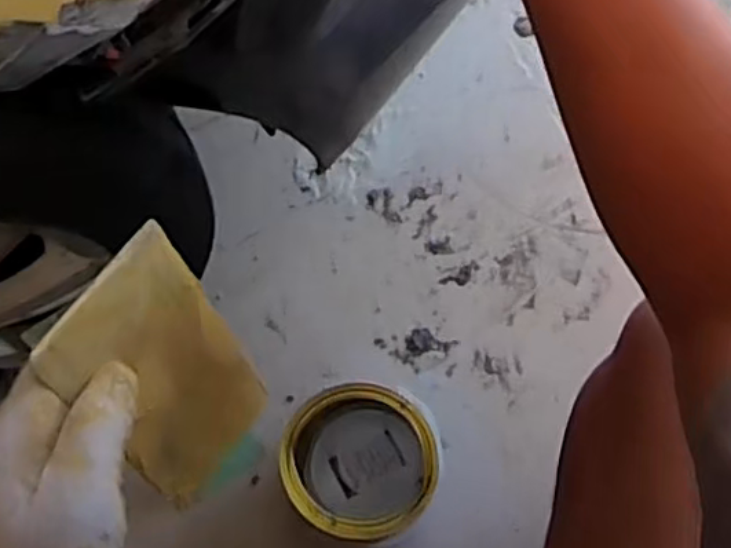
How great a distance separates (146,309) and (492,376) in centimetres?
65.9

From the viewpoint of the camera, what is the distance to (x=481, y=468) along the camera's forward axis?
967 millimetres

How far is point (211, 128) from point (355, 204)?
0.706 feet

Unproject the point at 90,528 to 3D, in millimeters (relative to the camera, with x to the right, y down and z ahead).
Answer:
(-119, 110, 360)

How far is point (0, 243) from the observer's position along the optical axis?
0.61 meters

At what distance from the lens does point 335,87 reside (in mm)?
644

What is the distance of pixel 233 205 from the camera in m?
1.06

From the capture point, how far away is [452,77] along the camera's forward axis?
1.11 meters

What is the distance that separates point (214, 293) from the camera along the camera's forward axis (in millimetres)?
1037

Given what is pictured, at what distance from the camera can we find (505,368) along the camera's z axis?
1.00 m

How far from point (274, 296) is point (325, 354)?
0.10 meters

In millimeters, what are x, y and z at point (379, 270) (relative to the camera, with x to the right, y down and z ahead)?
(17, -4, 1041)

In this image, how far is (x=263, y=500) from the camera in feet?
3.14

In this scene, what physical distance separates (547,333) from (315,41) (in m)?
0.57

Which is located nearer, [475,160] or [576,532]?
[576,532]

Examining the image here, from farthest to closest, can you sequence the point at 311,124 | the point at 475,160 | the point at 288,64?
the point at 475,160, the point at 311,124, the point at 288,64

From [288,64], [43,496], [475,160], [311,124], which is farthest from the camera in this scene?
[475,160]

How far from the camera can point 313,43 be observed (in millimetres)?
566

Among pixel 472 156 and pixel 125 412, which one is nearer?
pixel 125 412

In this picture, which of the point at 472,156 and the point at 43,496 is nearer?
the point at 43,496

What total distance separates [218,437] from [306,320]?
1.809 feet

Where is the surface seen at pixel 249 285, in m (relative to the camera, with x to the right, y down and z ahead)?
(-0.145, 0.015, 1.038)

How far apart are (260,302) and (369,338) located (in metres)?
0.14
